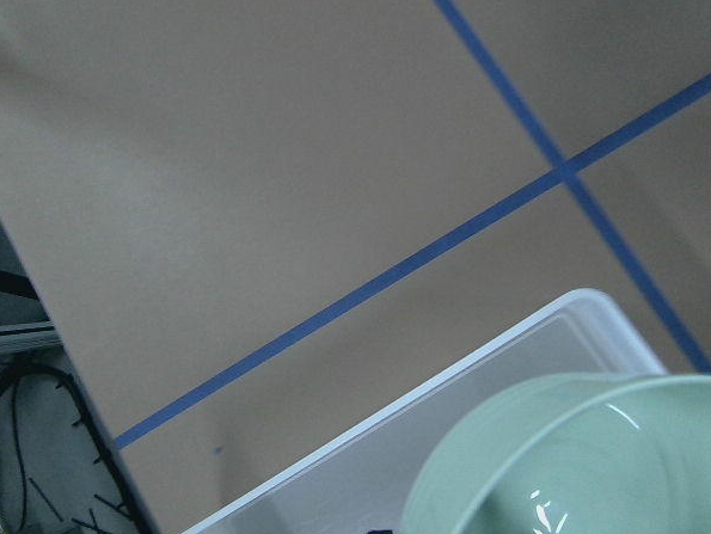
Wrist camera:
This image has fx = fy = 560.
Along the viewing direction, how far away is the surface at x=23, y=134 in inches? 18.1 inches
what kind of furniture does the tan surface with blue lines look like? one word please table
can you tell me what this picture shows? a pale green, rounded dish and a white tray sit on a tan surface marked with crossing blue lines, with some dark cables off to the lower left.
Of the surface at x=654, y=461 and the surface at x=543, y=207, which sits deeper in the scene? The surface at x=543, y=207
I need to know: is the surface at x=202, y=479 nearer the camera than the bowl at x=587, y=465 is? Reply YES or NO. NO
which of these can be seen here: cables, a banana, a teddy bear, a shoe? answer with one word cables
